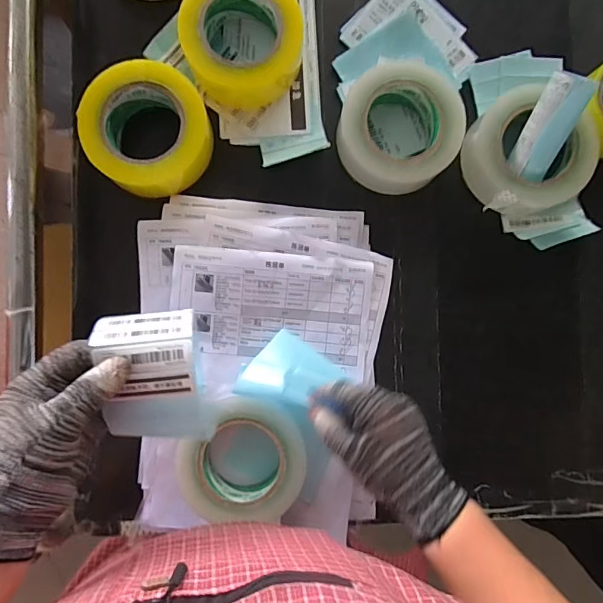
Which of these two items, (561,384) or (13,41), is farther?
(561,384)

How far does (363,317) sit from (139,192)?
269 mm

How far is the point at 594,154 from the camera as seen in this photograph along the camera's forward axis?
46.5 centimetres

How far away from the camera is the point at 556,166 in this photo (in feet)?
1.55

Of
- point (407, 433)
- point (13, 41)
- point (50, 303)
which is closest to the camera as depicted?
point (407, 433)

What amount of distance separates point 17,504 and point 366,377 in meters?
0.33

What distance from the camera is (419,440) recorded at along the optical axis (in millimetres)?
378

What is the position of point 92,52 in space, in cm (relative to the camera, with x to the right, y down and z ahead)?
(-23.2, -27.6, 50.5)

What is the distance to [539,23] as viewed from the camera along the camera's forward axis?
52.3 cm

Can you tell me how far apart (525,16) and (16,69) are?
54.4 centimetres

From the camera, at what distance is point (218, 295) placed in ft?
1.58

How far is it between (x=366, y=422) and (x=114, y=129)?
15.32 inches

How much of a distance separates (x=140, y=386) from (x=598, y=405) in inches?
19.31

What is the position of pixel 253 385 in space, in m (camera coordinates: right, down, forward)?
(-0.048, 0.083, 0.448)

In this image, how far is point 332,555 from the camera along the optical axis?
1.043ft

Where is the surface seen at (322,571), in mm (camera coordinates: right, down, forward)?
(13, 169, 285)

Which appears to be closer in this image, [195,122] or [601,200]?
[195,122]

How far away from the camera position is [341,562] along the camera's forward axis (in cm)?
30.8

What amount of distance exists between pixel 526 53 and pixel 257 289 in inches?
15.93

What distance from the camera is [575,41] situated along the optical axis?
1.717 feet

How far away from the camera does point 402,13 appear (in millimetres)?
506

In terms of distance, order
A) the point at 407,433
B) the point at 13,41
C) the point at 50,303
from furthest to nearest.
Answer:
the point at 50,303 > the point at 13,41 > the point at 407,433

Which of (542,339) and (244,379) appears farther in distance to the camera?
(542,339)
